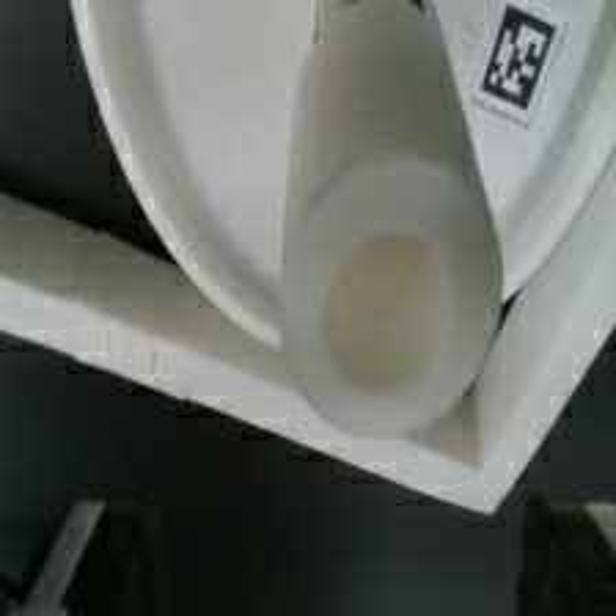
**Question:** At what distance from the camera does the disc located at column 193, row 125 appear, in cm? Format: JSON
**Answer:** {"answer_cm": 18.3}

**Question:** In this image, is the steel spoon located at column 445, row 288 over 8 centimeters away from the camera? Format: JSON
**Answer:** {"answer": null}

